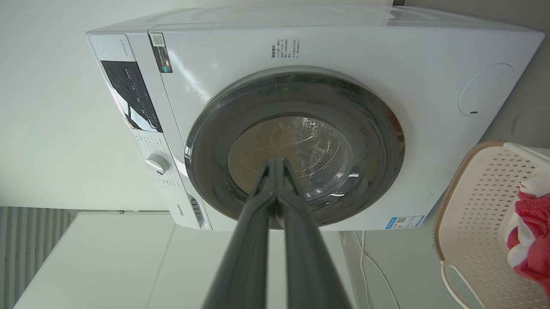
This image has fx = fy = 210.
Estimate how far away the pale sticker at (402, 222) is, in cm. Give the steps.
Actual span ≈ 11.3 cm
Edges: (388, 223), (421, 221)
Span in the image = √((421 - 388)² + (223 - 221)²) = 33 px
Depth = focal length × actual span / span in the image = 210 × 11.3 / 33 = 71.9 cm
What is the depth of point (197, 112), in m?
0.443
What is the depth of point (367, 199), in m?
0.565
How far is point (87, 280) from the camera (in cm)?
141.7
